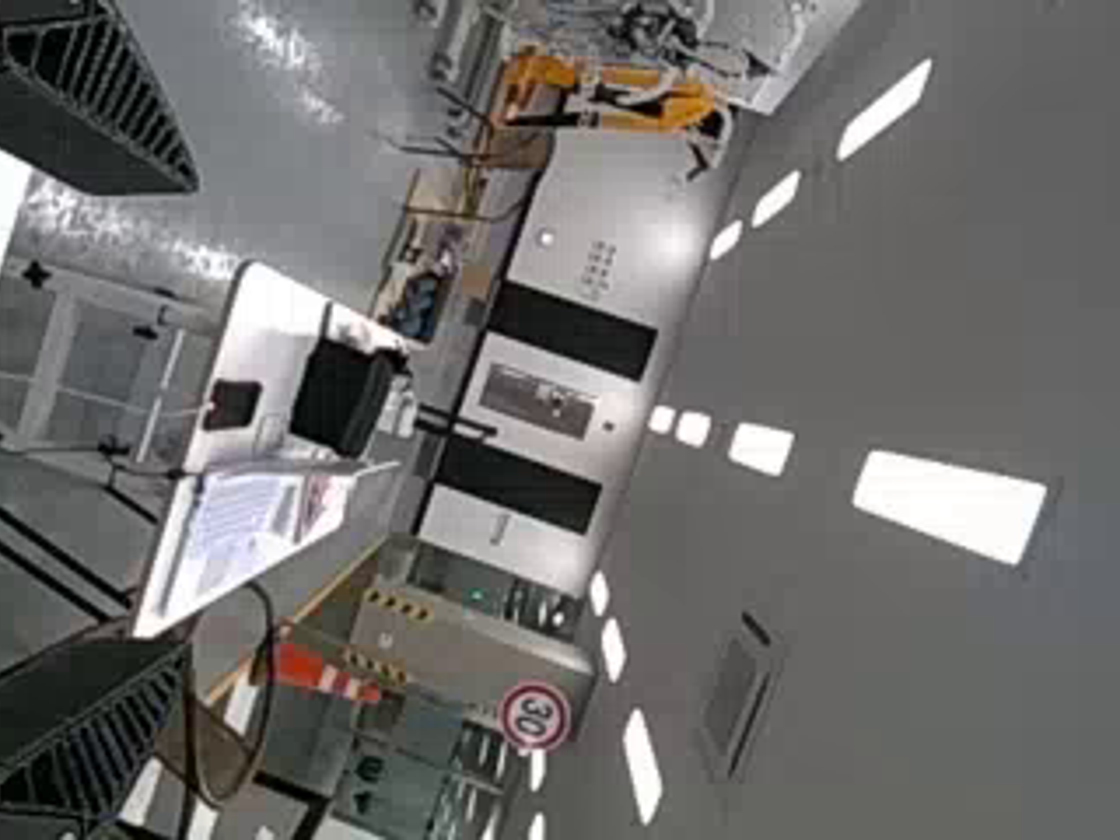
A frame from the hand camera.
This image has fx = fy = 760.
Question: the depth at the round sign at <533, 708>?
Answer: I'd say 5.12 m.

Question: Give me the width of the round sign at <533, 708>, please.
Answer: Best guess: 0.45 m.

